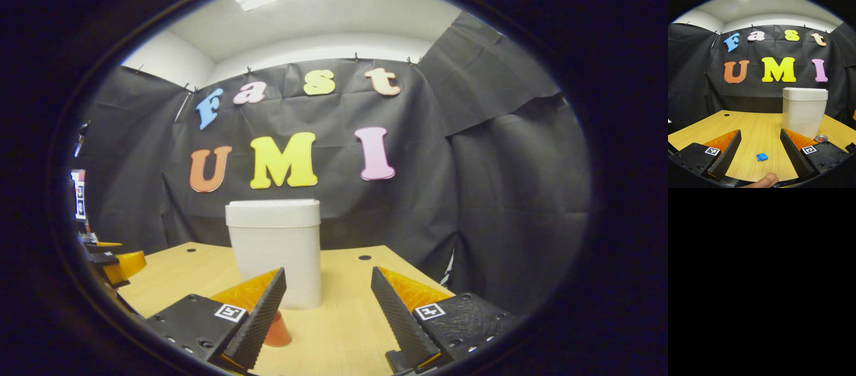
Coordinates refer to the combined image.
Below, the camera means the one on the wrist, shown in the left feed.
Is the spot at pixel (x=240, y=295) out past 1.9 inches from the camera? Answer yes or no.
Yes

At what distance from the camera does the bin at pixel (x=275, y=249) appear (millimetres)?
Roughly 307 millimetres

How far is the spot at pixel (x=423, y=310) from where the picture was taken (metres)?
Roughly 0.059 metres

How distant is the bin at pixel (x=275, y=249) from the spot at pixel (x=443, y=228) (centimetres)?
Roughly 85.5 centimetres

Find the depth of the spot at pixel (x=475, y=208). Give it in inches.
Roughly 25.1 inches

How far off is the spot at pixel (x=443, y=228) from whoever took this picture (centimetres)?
Roughly 78.3 centimetres

